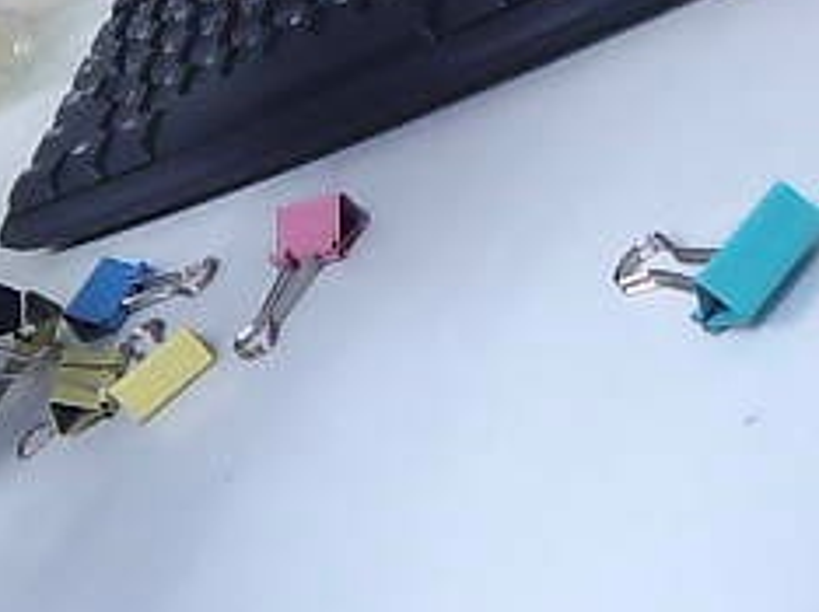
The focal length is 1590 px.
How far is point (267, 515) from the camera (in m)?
0.34
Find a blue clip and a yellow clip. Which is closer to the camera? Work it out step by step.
Blue clip: pixel (747, 274), depth ≈ 28.0 cm
Yellow clip: pixel (176, 361), depth ≈ 40.7 cm
Compare the depths: 28.0 < 40.7
Answer: blue clip
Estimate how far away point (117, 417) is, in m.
0.42
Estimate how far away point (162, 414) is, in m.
0.40
